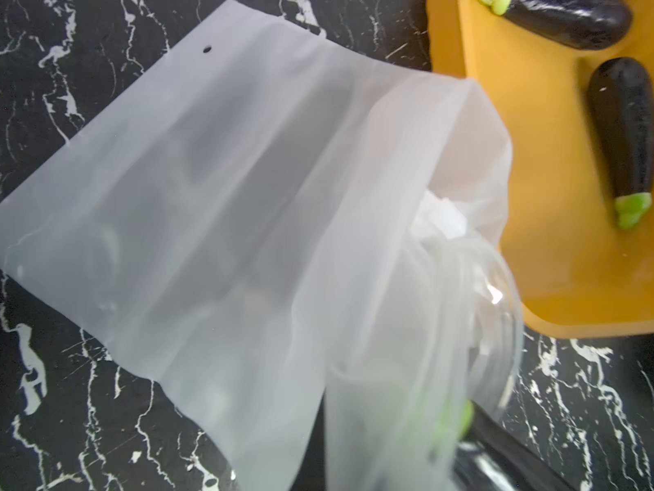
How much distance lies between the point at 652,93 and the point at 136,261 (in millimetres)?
450

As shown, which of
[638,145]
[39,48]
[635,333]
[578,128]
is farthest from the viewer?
[578,128]

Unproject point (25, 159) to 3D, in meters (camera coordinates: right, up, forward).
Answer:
(-0.201, 0.054, 0.193)

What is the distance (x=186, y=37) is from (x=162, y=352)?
8.72 inches

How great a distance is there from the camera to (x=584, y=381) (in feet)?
0.790

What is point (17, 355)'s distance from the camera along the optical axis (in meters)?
0.181

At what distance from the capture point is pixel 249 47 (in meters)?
0.216

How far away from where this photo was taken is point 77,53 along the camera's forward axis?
20.6 centimetres

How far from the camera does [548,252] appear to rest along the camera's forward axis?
0.244m

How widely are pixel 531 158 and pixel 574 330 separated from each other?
0.162 metres

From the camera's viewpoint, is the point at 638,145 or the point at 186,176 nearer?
the point at 186,176

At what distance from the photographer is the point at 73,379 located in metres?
0.184

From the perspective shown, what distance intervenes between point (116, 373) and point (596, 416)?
15.39 inches

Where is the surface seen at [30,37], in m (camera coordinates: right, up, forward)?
(-0.209, 0.139, 0.202)

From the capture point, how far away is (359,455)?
0.066 metres

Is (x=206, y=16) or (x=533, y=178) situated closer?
(x=206, y=16)

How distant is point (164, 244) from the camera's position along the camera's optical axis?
19.5 centimetres

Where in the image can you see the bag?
(254, 213)
